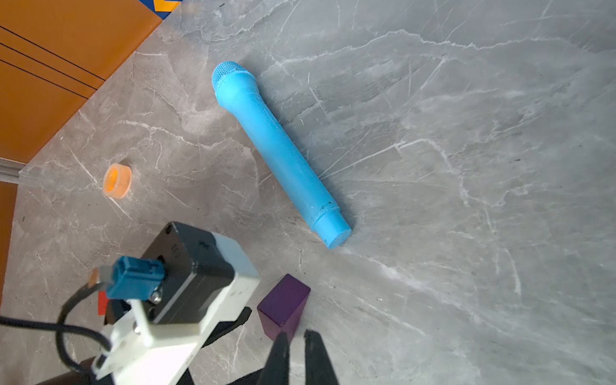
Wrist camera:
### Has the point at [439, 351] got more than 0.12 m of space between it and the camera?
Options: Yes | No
Yes

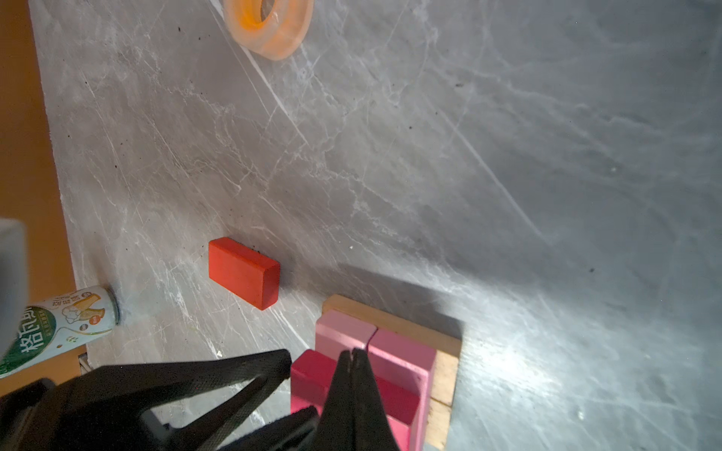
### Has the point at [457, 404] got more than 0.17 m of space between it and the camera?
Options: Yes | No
No

